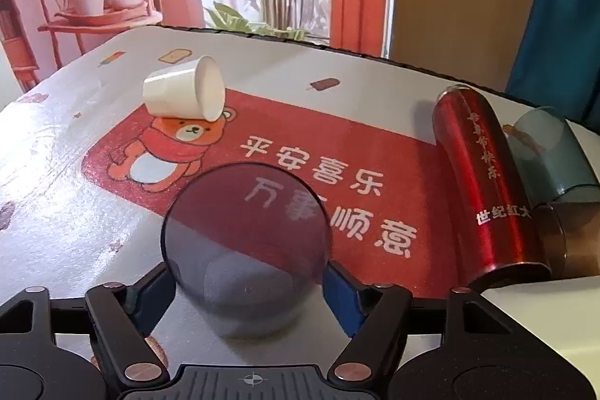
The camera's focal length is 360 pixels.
Does the teal cup at <552, 151> have to move farther from or closer to the camera to get to the white cup at <184, 89>? Return JSON. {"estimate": "farther"}
Which is true of the white cup at <184, 89> compared with the red bottle: it is farther from the camera, or it is closer to the camera? Return JSON. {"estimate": "farther"}
Using the white cup at <184, 89> as the anchor, which vertical direction in the image is the red bottle? Answer up or down. Return JSON. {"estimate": "down"}
From the camera's view, to reach the red bottle, which way must the white cup at <184, 89> travel horizontally? Return JSON. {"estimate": "right"}
I need the white cup at <184, 89> at the teal cup at <552, 151>. Do I move it left or right in the picture? Return JSON. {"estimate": "right"}
If you start at the white cup at <184, 89> and move toward the teal cup at <552, 151> in the picture, do you go down or up? Return JSON. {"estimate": "down"}
